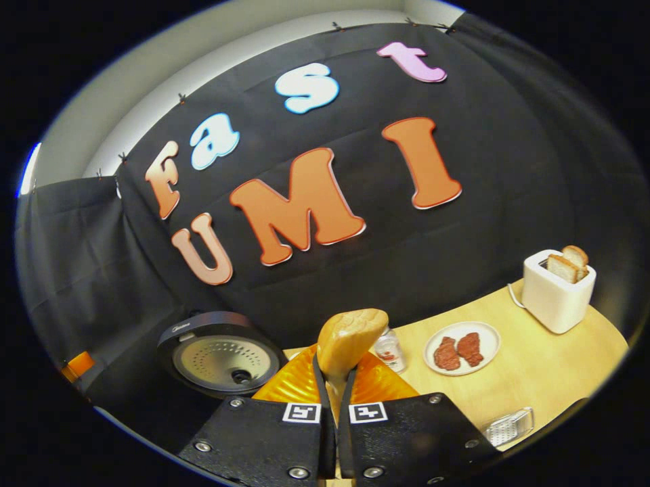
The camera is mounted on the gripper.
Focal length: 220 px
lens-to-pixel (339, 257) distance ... 0.67m
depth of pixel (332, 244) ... 0.66m
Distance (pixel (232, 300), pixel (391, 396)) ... 0.92m
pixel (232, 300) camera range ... 0.85m
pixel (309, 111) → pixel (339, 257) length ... 0.54m
